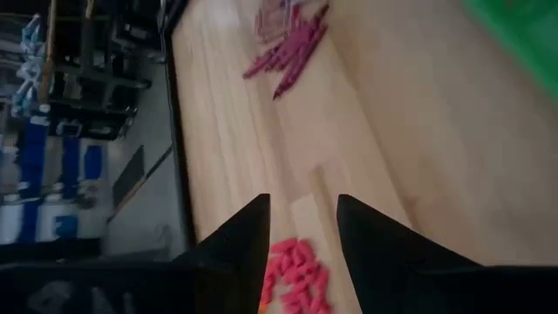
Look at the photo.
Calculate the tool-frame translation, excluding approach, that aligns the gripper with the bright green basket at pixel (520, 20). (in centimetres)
15.5 centimetres to the right and 8.0 centimetres up.
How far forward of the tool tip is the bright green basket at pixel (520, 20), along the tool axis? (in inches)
4.7 inches.
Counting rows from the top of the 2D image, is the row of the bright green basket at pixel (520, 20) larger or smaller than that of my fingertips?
Smaller.
